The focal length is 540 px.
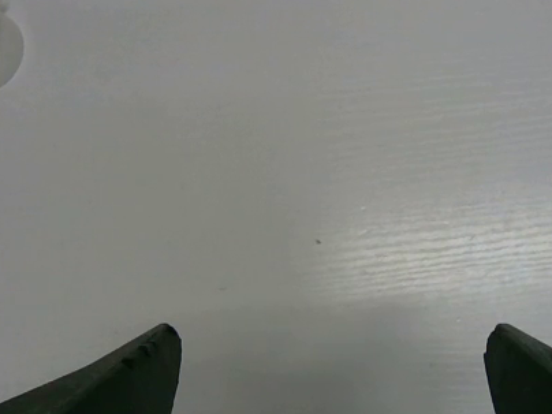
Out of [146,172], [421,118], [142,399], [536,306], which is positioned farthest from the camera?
[146,172]

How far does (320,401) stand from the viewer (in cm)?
26.2

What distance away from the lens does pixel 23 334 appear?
0.975 ft

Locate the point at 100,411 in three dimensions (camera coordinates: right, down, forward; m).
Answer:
(-0.032, 0.038, 0.100)

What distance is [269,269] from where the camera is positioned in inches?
10.94

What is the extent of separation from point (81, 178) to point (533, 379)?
0.857ft

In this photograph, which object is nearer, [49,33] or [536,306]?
[536,306]

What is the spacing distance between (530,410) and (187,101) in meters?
0.24

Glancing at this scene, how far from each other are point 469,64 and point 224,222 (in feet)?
0.50

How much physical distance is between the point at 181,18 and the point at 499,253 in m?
0.21

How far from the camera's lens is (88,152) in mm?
308

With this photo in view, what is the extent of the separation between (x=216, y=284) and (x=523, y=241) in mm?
158

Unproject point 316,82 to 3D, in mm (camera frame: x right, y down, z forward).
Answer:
(22, -65, 290)

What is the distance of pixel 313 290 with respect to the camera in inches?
10.71

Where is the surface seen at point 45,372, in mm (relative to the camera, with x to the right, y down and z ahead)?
(-121, 88, 291)

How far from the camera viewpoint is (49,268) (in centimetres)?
30.0

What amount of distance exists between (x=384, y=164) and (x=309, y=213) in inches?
1.82

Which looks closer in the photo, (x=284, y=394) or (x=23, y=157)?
(x=284, y=394)

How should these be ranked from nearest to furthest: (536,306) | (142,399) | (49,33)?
1. (142,399)
2. (536,306)
3. (49,33)

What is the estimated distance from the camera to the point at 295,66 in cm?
29.4

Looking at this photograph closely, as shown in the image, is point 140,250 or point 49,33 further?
point 49,33

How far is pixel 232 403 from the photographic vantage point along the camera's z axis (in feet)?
0.89

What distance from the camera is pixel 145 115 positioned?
1.001ft
